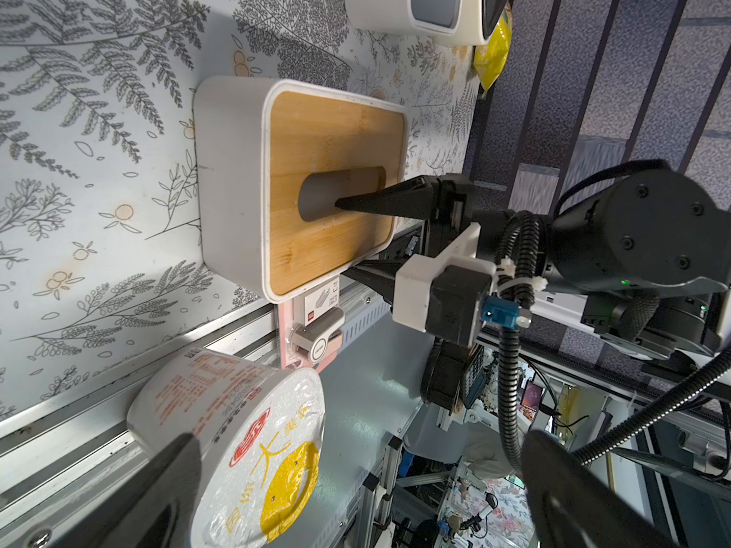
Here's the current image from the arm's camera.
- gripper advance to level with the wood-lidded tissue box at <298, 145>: 135mm
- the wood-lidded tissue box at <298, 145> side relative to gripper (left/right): left
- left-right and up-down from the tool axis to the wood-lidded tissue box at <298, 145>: 34mm to the left; 57mm up
